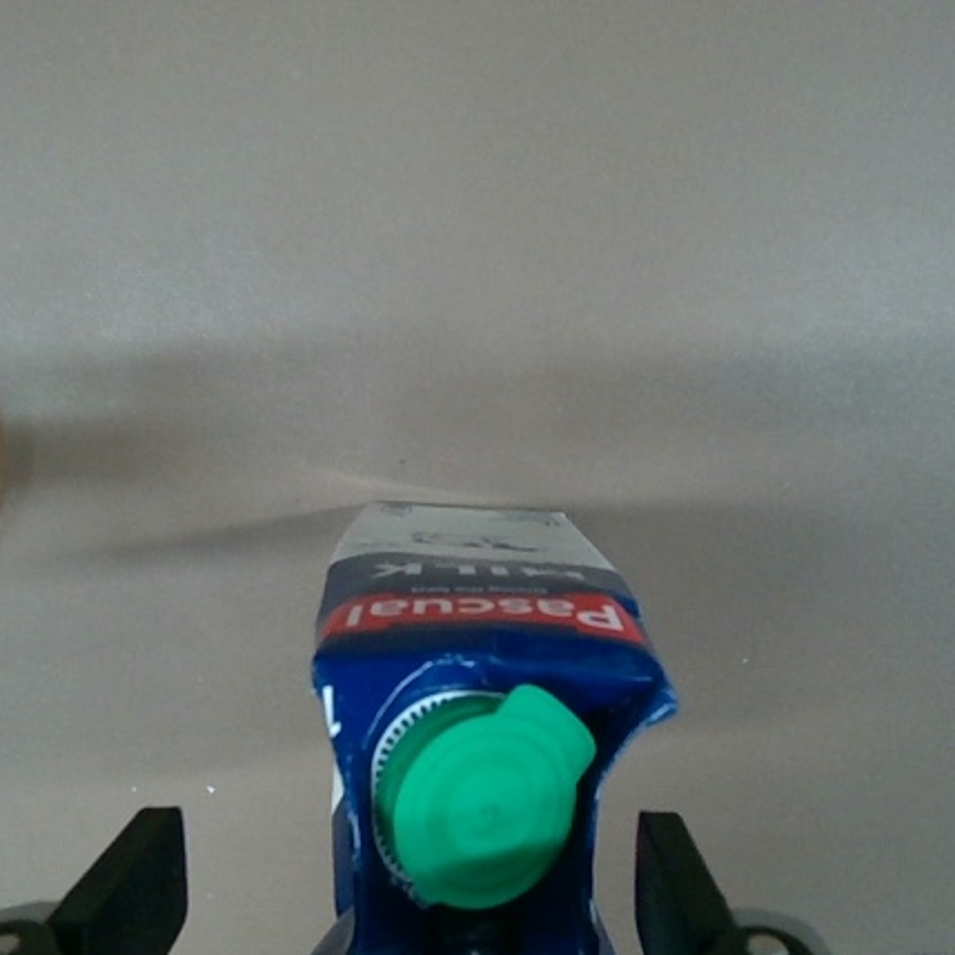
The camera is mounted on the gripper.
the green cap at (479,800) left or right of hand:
right
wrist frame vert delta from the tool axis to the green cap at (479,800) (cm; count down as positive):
-2.7
